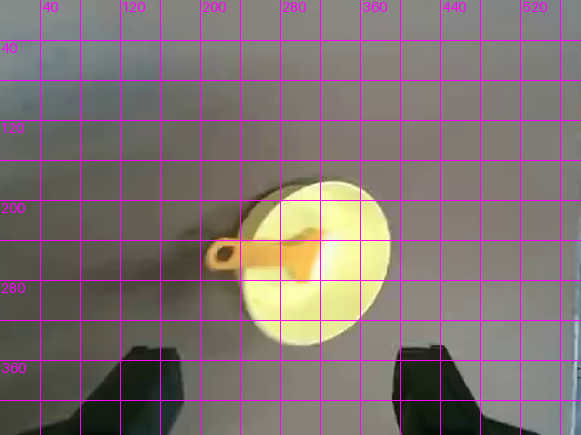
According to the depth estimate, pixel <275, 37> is 0.33 m from the camera.
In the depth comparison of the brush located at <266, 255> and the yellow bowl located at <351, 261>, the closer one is the brush.
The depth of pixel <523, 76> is 0.46 m.
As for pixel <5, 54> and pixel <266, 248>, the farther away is pixel <266, 248>.
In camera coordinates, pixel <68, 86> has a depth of 0.28 m.
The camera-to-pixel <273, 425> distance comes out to 0.42 m.
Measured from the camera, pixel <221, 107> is 0.33 m away.
